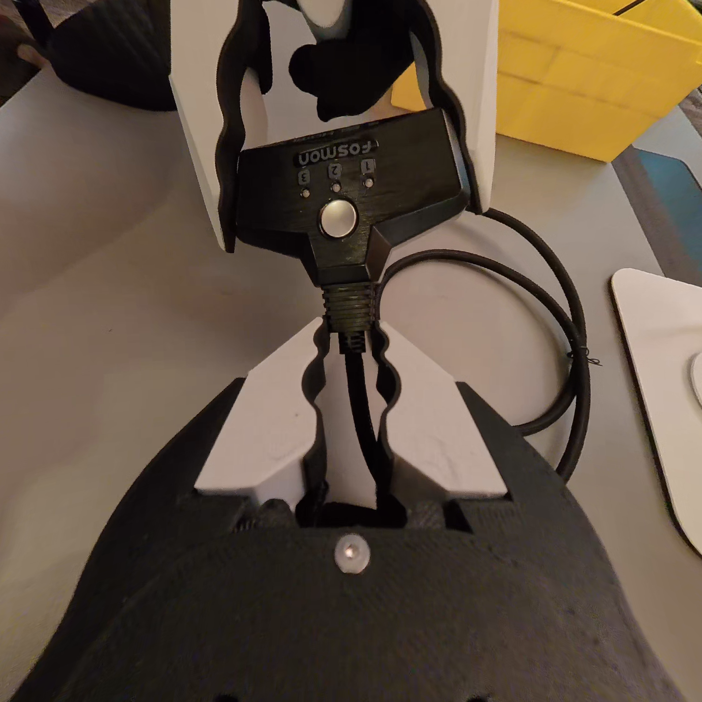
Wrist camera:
Prompt: Tell me the distance from the viewpoint to the yellow bin at (592, 76). In cm, please.
Response: 27.0

Prompt: Given the ribbed boot at (347, 304) and the spot at (622, 91), return the one farther from the camera.
Response: spot at (622, 91)

Prompt: How far back from the lens is the switch at (342, 182) (cm)?
Response: 11.7

Prompt: Please give distance of the ribbed boot at (347, 304) from the yellow bin at (592, 76). In cm, please.
Response: 35.2

Prompt: Give me the range from the camera to the spot at (59, 365). In cm, please.
Response: 16.0

Prompt: how far is it the switch at (342, 182) to the spot at (274, 180)
In cm, please.
Response: 3.0

Prompt: What is the true 3D distance from the spot at (480, 461) to the spot at (445, 220) (cm)?
Response: 9.1

Prompt: Is the separation between the spot at (274, 180) and the camera under 6 centimetres?
Response: No

